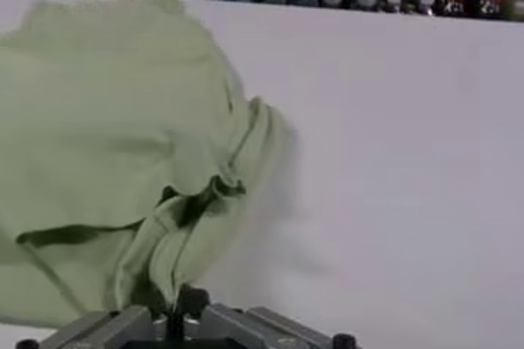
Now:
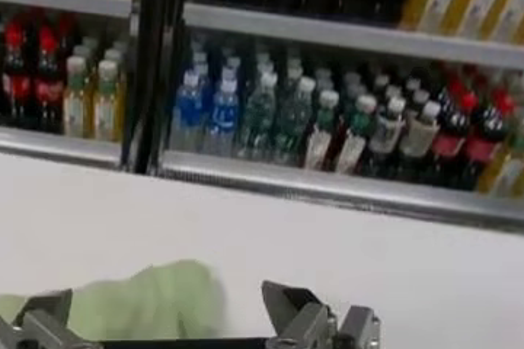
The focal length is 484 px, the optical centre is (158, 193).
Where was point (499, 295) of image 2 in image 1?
[355, 33]
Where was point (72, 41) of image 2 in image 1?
out of view
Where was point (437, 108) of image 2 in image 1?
out of view
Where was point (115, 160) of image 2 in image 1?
hidden
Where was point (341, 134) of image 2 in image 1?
hidden
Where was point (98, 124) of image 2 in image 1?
hidden
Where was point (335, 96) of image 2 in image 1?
out of view
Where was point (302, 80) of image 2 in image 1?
out of view
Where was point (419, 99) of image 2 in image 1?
out of view
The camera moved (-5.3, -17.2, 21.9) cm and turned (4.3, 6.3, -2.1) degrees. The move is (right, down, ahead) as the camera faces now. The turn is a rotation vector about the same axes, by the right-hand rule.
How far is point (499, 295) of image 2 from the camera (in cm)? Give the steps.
Match in image 1: (355, 33)
Lens distortion: small
Corrected for the turn = (355, 33) rotated by (-4.3, -6.3, 2.1) degrees = (297, 83)
Shift in y = 83 − 295 = -212 px
Pixels from centre = 83 − 193 = -110 px
Depth = (focal length × move down − pixels from centre × move ahead) / shift = (484 × (-17.2) − (-110) × 21.9) / (-212) = (-8324.8 − (-2409)) / (-212) = -5915.8 / (-212) = 27.9 cm
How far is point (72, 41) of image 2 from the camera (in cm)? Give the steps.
Match in image 1: out of view, so can't triangulate
Depth ≈ 111.0 cm
